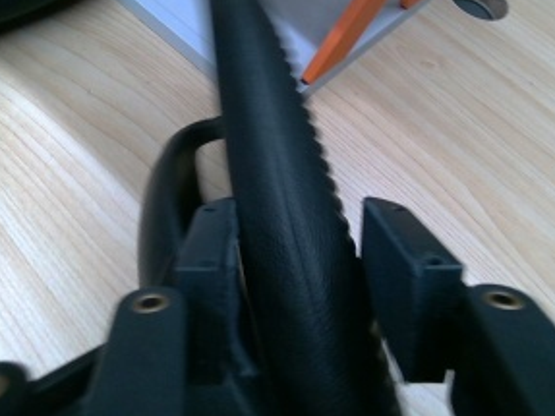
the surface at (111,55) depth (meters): 0.238
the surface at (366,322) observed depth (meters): 0.093
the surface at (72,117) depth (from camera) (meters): 0.216
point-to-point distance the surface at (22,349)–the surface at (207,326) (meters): 0.134
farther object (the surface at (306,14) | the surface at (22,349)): surface at (306,14)
